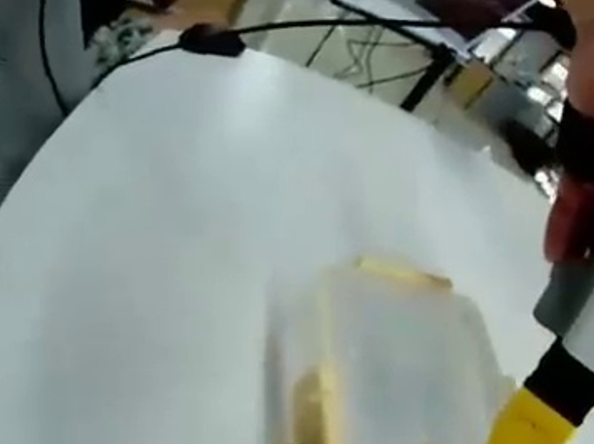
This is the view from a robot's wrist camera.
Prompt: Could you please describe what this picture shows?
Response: The picture is a blurry, tilted view of a white surface with a translucent, yellow-trimmed container on it, a black cable across the top, and a cluttered floor beyond.

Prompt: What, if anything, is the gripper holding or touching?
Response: Nothing that can be clearly seen.

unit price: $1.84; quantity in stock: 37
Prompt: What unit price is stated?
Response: $1.84

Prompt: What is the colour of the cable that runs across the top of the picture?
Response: Black.

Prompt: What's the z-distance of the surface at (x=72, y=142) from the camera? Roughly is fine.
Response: 25cm.

